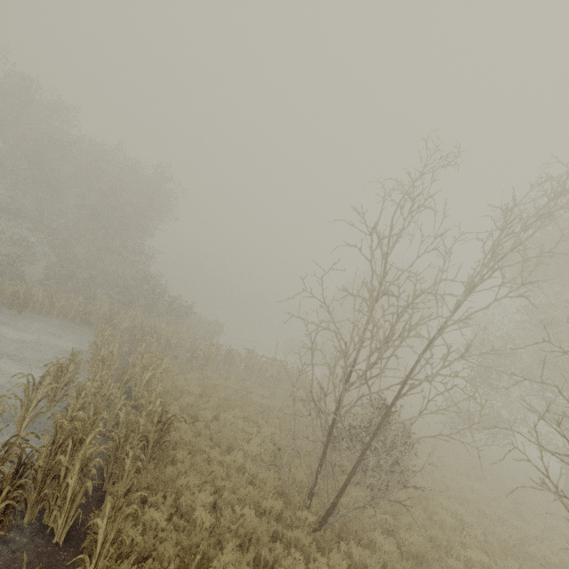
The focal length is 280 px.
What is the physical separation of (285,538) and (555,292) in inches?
756

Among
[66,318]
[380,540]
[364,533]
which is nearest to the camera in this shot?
[380,540]

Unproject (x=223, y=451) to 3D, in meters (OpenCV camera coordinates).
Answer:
(-2.05, 5.60, 9.55)

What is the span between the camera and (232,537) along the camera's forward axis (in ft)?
19.7

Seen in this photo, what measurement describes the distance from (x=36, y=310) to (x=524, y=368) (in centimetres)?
2969

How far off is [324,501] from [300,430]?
3.79 metres

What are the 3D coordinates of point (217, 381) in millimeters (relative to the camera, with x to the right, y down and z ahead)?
(-3596, 5216, 15242)

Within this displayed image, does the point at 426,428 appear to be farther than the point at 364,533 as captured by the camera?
Yes

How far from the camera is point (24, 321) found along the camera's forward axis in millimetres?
16375

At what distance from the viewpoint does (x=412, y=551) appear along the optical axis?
716 cm

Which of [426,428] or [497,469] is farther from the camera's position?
[426,428]

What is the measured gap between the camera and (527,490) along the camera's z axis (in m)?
15.2

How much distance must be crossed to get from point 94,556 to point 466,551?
10152 mm

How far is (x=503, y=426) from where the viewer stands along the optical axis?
50.8 feet

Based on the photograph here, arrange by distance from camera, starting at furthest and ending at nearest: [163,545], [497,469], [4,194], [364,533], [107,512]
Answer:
1. [4,194]
2. [497,469]
3. [364,533]
4. [163,545]
5. [107,512]

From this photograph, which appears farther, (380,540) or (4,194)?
(4,194)

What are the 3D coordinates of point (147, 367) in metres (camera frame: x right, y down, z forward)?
(-5.45, 3.30, 11.29)

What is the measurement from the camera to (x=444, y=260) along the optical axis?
902cm

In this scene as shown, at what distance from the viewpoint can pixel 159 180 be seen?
107 feet

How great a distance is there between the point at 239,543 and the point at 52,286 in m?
29.2

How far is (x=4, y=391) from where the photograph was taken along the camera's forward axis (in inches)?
359

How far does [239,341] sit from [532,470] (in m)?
29.0
